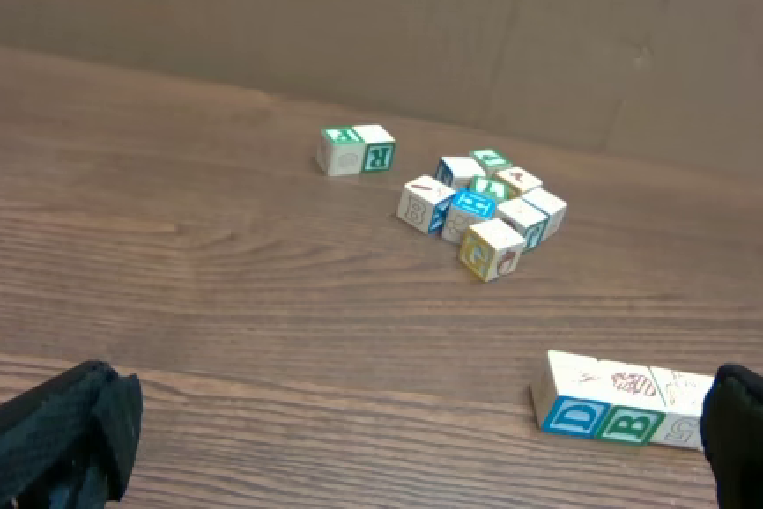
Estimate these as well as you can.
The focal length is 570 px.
Q1. After going 200 millimetres forward, am I still short of the cube at 492,247? (Y/N)
A1. Y

Q2. Check whether the cube at 492,247 lies right of the TCP. (Y/N)
A2. Y

